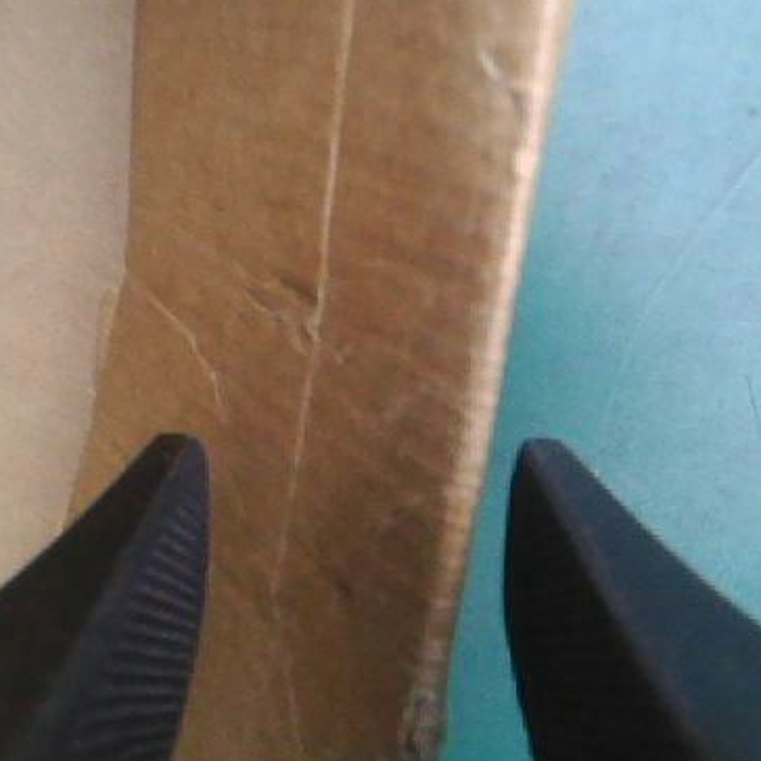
- fingertip centering move for the box at pixel [111, 116]: 1.9 inches left, 0.9 inches up
- the box at pixel [111, 116] ahead of fingertips along the tool axis: 3.9 inches
